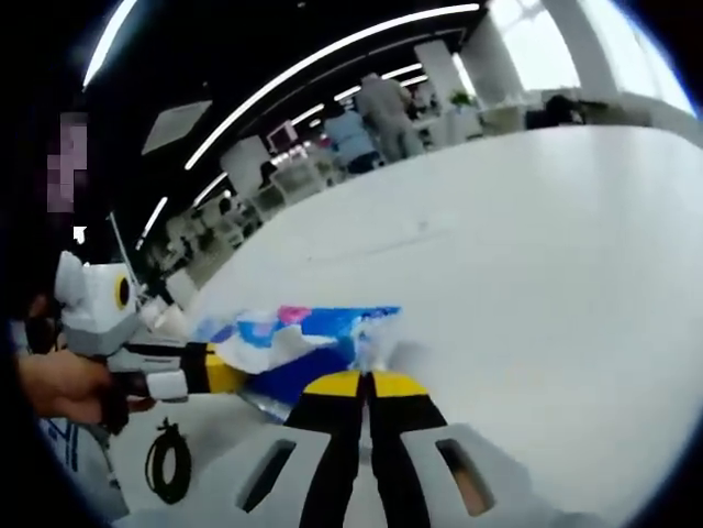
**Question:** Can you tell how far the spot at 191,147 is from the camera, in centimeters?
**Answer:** 330.9 cm

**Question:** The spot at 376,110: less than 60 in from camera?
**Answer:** nope

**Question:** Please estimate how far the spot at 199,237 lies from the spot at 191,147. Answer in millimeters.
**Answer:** 2129 mm

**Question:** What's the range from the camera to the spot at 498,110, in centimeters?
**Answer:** 212.4 cm

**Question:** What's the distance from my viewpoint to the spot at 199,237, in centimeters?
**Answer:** 452.2 cm

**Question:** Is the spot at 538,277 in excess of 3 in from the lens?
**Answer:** yep

